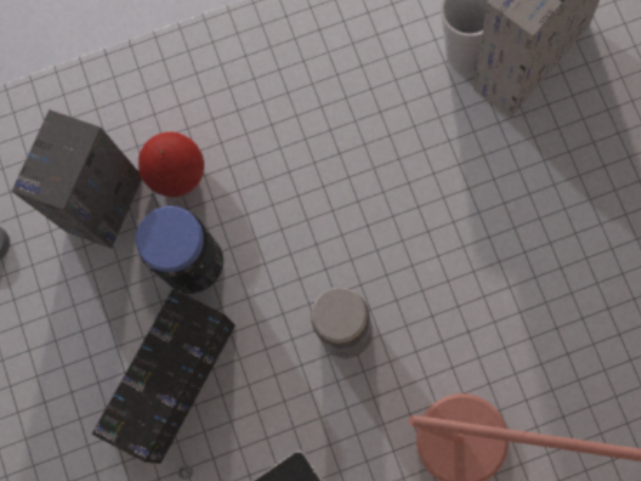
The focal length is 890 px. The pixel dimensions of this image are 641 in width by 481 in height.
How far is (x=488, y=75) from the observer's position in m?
1.11

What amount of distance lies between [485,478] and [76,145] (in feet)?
1.99

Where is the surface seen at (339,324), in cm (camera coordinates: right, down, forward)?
(2.1, 9.3, 98.7)

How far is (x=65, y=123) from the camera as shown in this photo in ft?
3.42

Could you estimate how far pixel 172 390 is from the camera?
1040 mm

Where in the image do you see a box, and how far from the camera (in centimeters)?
(165,378), 104.4 centimeters

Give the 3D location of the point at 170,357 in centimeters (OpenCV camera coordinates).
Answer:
(-17.4, 13.7, 105.0)

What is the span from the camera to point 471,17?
45.48 inches

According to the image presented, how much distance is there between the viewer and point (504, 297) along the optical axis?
110.1cm

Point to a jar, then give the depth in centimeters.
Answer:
(342, 322), 98.7 centimeters

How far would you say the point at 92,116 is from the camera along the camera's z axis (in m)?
1.22

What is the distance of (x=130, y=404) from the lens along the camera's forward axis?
3.411ft

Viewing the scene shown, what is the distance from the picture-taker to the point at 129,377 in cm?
104.9
